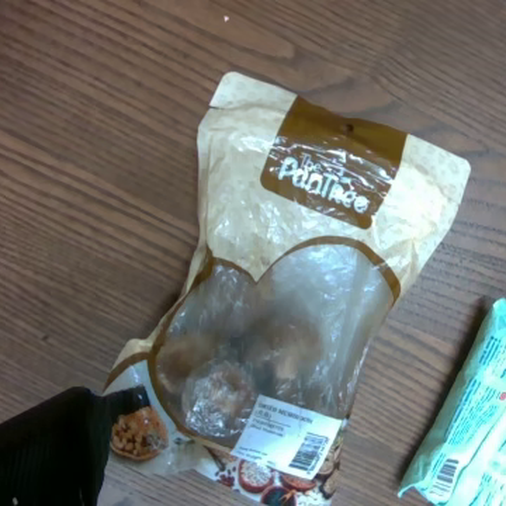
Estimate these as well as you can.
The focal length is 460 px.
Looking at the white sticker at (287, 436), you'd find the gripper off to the right in this shot.
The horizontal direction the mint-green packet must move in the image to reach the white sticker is left.
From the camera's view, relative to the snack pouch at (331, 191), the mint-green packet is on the right.
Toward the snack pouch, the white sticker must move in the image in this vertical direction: up.
